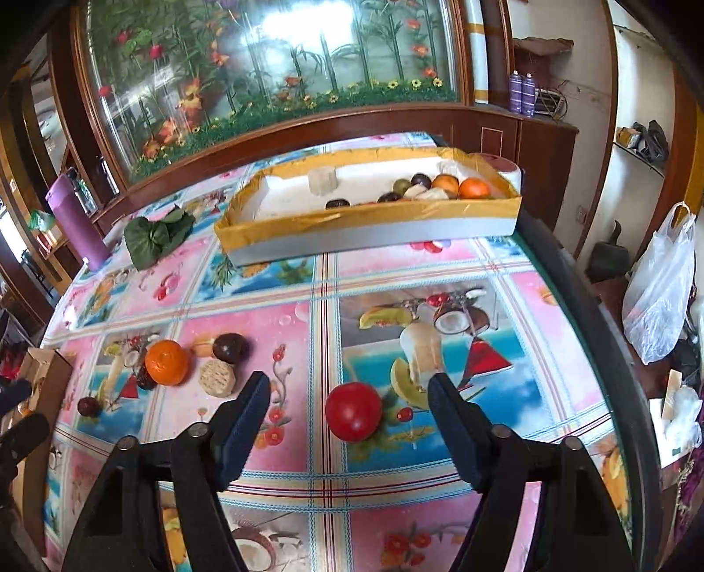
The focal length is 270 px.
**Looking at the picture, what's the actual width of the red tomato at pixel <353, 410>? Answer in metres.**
Approximately 0.030 m.

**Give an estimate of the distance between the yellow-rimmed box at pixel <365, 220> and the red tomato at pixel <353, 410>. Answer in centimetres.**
Straight line: 15.1 cm.

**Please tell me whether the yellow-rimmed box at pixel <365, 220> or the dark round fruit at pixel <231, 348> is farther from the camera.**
My answer is the yellow-rimmed box.

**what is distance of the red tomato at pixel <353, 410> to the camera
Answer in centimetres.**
I'd estimate 12.5 cm.

